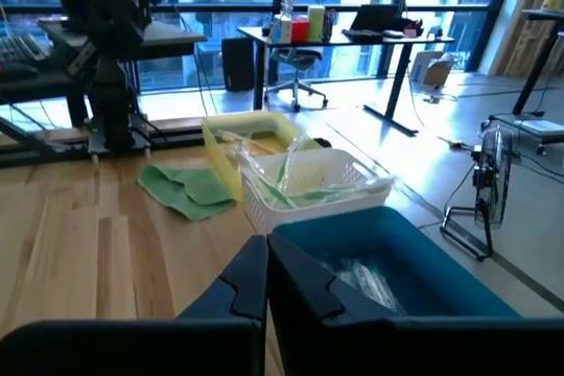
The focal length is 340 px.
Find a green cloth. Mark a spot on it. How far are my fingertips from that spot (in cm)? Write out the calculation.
Where the fingertips would meet: at (271, 245), depth ~ 10.9 cm
Green cloth: at (188, 189), depth ~ 59.9 cm
Ahead = object depth - fingertip depth = 59.9 - 10.9 = 49.0 cm
Right of the fingertips ~ -9.8 cm
Down from the fingertips ~ -1.5 cm
Straight-line distance = sqrt(ahead**2 + right**2 + down**2) = sqrt(49.0**2 + (-9.8)**2 + (-1.5)**2) = 50.0 cm
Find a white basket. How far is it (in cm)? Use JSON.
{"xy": [323, 167], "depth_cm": 58.8}
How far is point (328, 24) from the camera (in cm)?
242.4
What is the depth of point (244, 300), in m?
0.064
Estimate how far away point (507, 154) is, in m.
1.663
